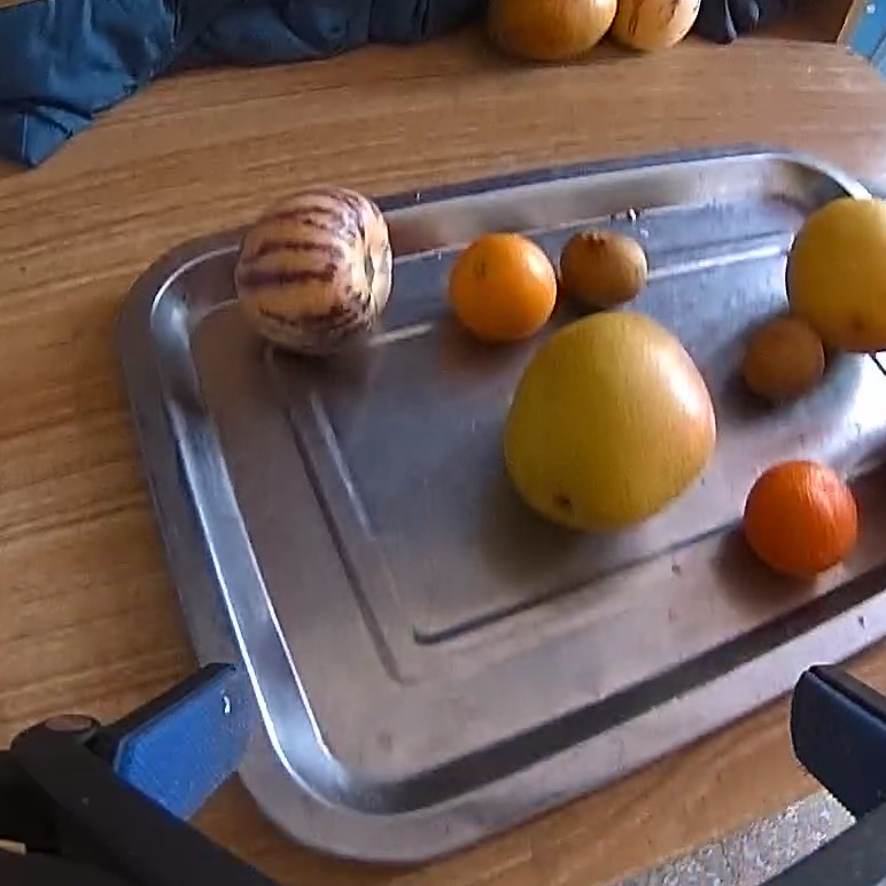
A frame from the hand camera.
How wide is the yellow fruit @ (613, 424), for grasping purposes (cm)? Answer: ~6 centimeters
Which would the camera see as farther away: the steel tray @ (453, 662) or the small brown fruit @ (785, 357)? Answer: the small brown fruit
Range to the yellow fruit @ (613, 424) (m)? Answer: ~0.21 meters
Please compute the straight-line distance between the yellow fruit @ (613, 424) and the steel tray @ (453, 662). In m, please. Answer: ~0.07 meters
